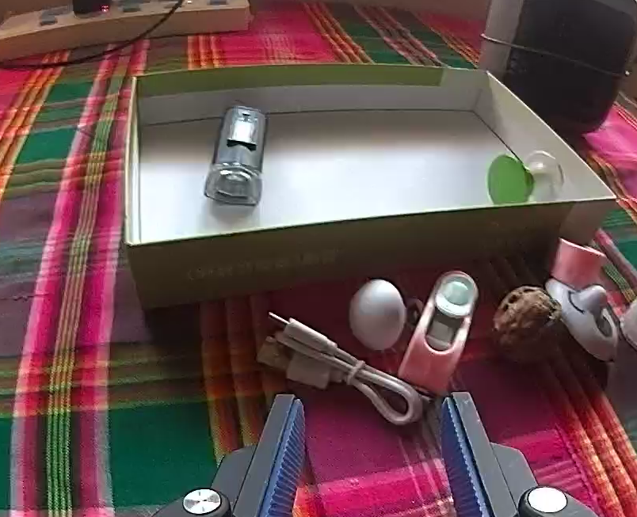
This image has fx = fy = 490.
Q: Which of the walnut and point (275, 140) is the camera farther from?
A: point (275, 140)
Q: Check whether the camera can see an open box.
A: yes
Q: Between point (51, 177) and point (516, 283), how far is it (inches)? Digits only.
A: 10.0
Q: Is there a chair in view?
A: no
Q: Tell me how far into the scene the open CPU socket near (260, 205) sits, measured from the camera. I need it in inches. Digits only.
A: not visible
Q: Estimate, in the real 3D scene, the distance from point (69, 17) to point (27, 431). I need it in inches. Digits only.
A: 15.5
